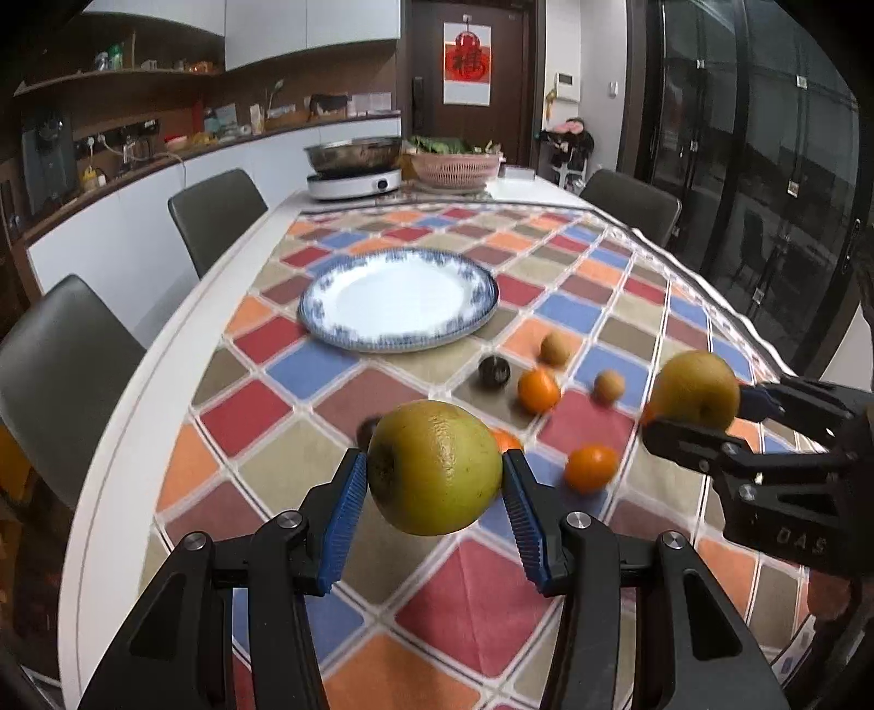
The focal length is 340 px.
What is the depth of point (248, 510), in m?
0.180
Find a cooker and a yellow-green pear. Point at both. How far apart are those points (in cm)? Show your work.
Cooker: pixel (353, 183), depth ≈ 66.2 cm
Yellow-green pear: pixel (435, 467), depth ≈ 9.4 cm
Offset in the image plane ≈ 48.9 cm
Depth offset = 66.2 - 9.4 = 56.8 cm
Distance = √(offset in the image plane² + depth offset²) = √(48.9² + 56.8²) = 74.9 cm
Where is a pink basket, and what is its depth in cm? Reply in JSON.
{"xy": [456, 167], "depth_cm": 65.9}
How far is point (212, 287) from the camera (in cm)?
41.1
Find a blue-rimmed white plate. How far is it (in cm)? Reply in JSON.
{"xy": [328, 306], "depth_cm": 34.1}
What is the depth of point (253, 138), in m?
1.340
